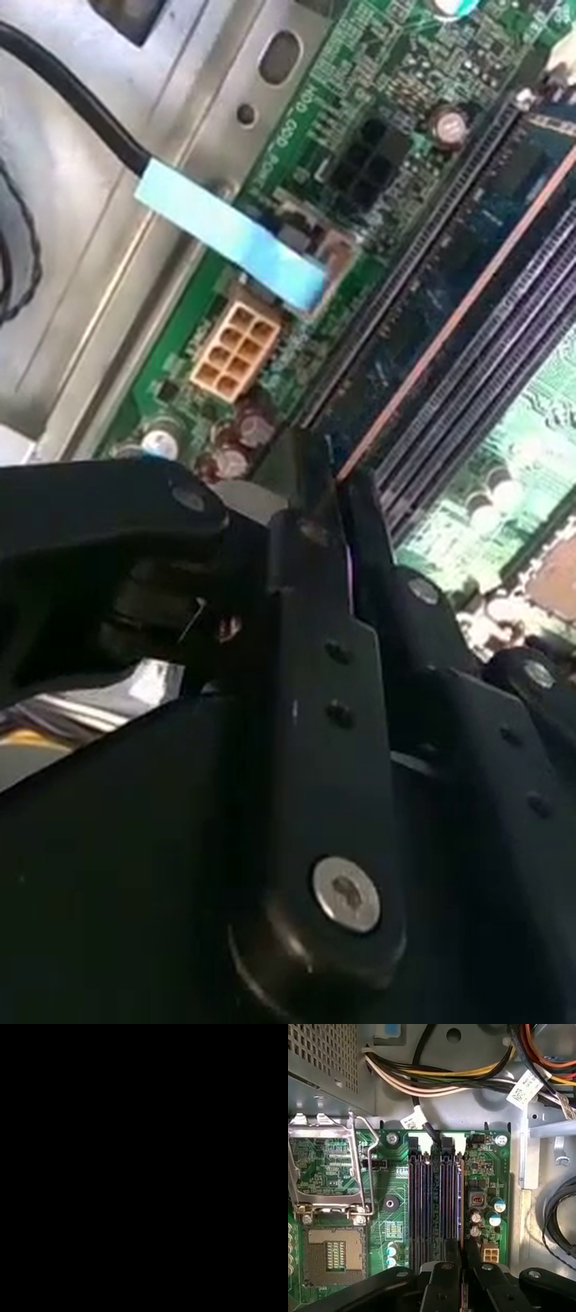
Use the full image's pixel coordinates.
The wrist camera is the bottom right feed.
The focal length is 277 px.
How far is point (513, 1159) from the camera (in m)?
0.192
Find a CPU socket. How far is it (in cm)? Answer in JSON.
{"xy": [333, 1256], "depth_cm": 18.7}
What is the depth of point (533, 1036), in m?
0.141
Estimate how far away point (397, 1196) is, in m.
0.185
